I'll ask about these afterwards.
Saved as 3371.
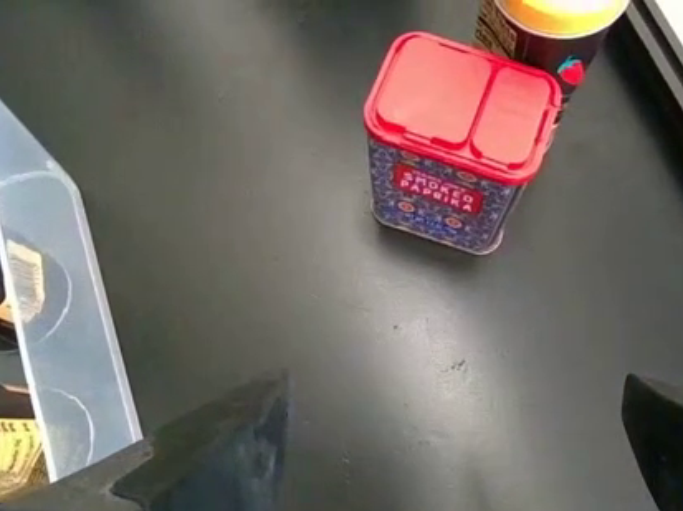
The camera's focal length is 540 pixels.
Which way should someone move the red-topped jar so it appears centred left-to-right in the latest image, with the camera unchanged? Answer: left
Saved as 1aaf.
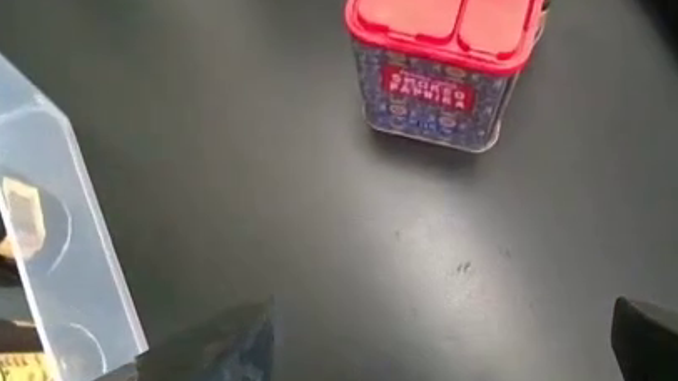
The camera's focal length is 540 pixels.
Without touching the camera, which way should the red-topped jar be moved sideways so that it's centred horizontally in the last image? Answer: left
